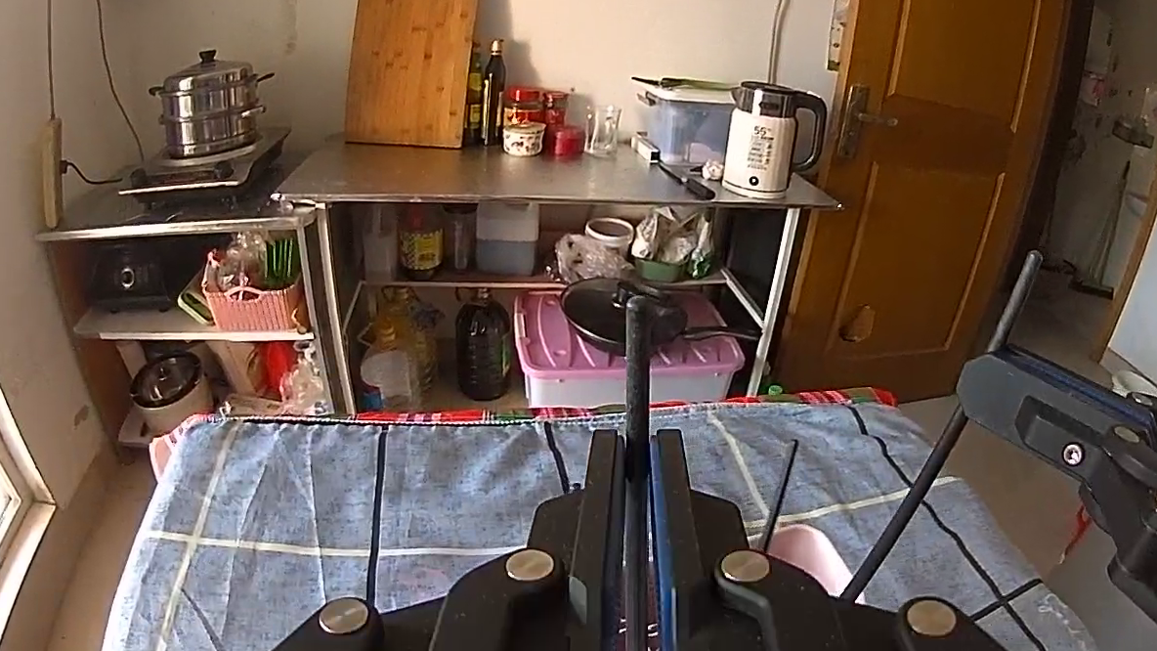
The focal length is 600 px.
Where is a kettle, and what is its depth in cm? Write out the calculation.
Position in the image: (758, 160)
Endpoints: (769, 196), (781, 86)
Size in pixels = sqrt((781 - 769)^2 + (196 - 86)^2) = 111 px
Actual size ≈ 23.8 cm
Distance = focal length * actual size / size in pixels = 600 * 23.8 / 111 = 128.6 cm
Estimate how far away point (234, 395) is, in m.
1.33
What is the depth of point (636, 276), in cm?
157.7
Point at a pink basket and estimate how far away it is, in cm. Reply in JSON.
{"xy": [248, 306], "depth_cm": 106.0}
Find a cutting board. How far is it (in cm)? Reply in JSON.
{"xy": [411, 46], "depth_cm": 129.9}
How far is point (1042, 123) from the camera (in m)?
1.50
